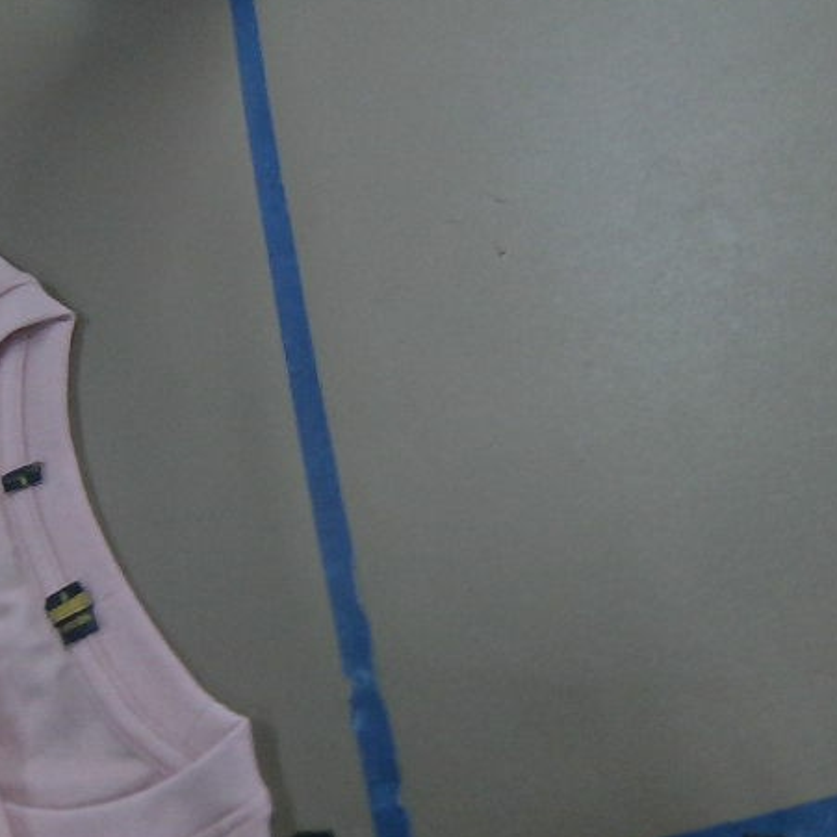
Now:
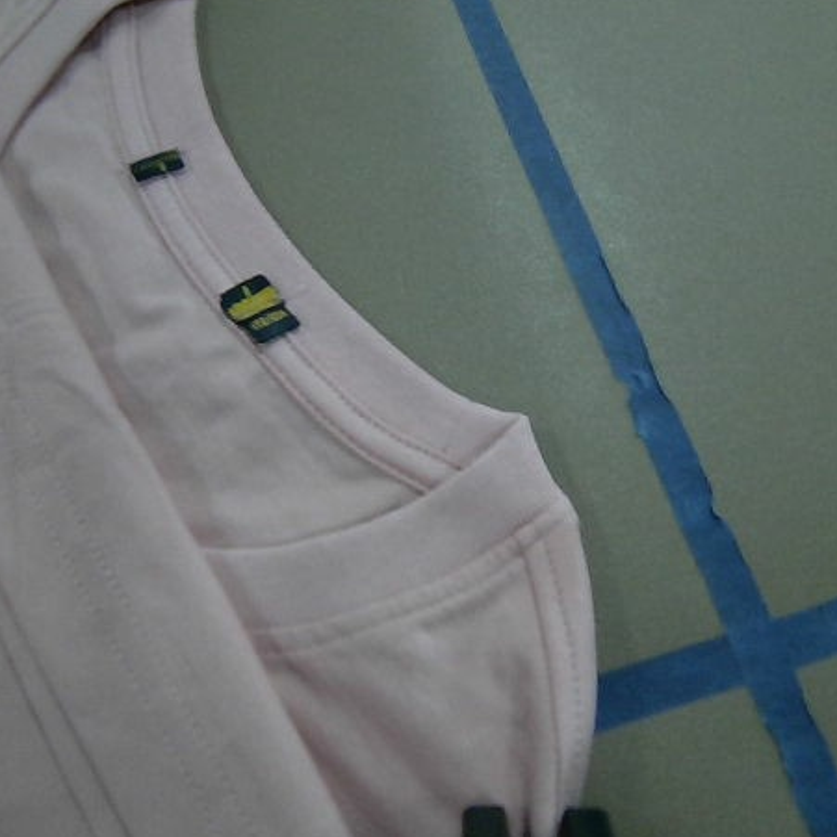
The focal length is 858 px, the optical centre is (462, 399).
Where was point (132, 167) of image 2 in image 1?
[3, 479]
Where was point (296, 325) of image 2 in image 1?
[95, 628]
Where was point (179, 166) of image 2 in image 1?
[37, 478]
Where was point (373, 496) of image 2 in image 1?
[132, 775]
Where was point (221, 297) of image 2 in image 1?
[46, 601]
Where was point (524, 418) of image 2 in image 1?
[246, 720]
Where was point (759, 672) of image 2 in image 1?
out of view
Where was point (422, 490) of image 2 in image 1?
[164, 775]
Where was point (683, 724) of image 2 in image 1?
out of view
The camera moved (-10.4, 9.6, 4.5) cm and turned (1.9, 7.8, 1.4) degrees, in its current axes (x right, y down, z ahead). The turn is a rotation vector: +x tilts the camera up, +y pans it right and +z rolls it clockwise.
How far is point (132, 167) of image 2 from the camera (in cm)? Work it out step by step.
Match in image 1: (3, 479)
Lens distortion: small
Without the rotation = (3, 479) rotated by (-1.9, -7.8, -1.4) degrees = (-160, 530)
Parallax in y = 530 − 167 = 363 px
Pixels from centre = 530 − 399 = 131 px
Depth = (focal length × move down − pixels from centre × move ahead) ÷ parallax = (858 × 9.6 − 131 × 4.5) ÷ 363 = (8236.8 − 589.5) ÷ 363 = 7647.3 ÷ 363 = 21.1 cm
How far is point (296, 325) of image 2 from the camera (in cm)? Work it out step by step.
Match in image 1: (95, 628)
Lens distortion: small
Without the rotation = (95, 628) rotated by (-1.9, -7.8, -1.4) degrees = (-51, 688)
Parallax in y = 688 − 325 = 363 px
Pixels from centre = 688 − 399 = 289 px
Depth = (focal length × move down − pixels from centre × move ahead) ÷ parallax = (858 × 9.6 − 289 × 4.5) ÷ 363 = (8236.8 − 1300.5) ÷ 363 = 6936.3 ÷ 363 = 19.1 cm
